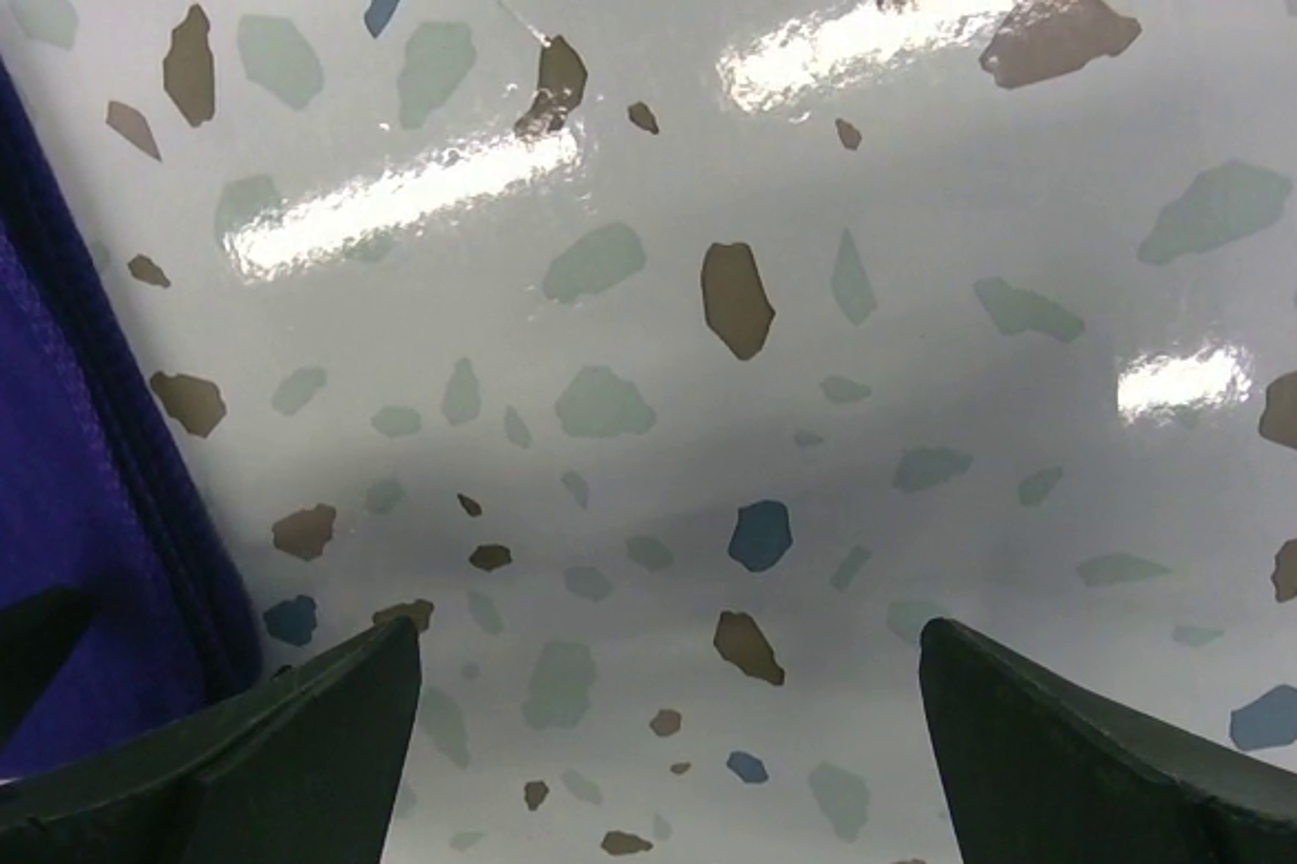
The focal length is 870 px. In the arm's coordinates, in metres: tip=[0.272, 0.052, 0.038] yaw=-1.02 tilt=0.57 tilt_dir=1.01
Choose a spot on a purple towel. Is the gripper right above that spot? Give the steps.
Purple towel: pixel (71, 485)
Where the gripper would land: (712, 570)
Error right in the image ≈ -0.147 m
Error up in the image ≈ 0.011 m
Image right, in the arm's axes = (cos(yaw), sin(yaw)) = (cos(-1.02), sin(-1.02)) = (0.523, -0.852)
Image up, in the arm's axes = (-sin(yaw), cos(yaw)) = (0.852, 0.523)
Move = error right × image right + error up × image up = -0.147 × (0.523, -0.852) + 0.011 × (0.852, 0.523) = (-0.068, 0.131) m
New position = tip + move = (0.272, 0.052) + (-0.068, 0.131) = (0.204, 0.183) m
Distance to move = √((-0.068)² + 0.131²) = 0.148 m
Lined up (within 0.02 m)? 0.148 ≥ 0.02, so no
